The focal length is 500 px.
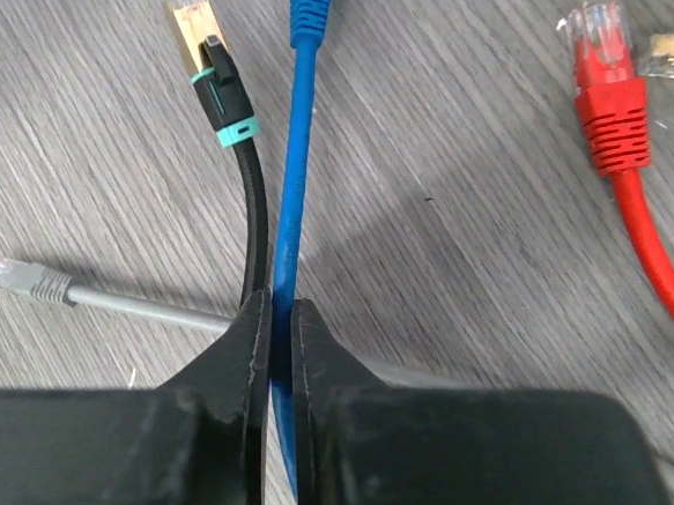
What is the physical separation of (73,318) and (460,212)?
14.9 cm

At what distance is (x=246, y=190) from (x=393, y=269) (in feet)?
0.168

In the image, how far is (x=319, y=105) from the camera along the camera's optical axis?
15.7cm

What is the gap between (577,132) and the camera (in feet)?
0.460

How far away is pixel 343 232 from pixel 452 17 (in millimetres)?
69

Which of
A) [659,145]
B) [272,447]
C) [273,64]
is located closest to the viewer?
[272,447]

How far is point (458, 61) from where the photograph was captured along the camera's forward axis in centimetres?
14.6

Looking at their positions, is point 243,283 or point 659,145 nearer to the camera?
point 659,145

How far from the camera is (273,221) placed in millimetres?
163

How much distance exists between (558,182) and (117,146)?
147 millimetres

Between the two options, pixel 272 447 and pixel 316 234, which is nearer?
pixel 272 447

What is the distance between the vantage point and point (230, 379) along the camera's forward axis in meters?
0.082

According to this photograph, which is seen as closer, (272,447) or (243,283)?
(272,447)

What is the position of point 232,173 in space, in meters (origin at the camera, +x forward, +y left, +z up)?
(0.166, 0.035, 0.026)

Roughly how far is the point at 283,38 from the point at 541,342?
0.395 feet

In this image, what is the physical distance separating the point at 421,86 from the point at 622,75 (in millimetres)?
50

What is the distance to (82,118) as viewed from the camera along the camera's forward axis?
0.180m

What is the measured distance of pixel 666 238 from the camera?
5.39 inches

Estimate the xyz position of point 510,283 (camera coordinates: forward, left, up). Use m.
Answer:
(0.147, -0.049, -0.009)

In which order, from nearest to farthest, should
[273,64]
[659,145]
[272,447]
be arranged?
1. [272,447]
2. [659,145]
3. [273,64]

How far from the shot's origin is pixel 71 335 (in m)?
0.188

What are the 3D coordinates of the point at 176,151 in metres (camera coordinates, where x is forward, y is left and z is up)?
(0.171, 0.056, 0.035)

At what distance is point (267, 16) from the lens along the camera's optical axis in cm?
15.9
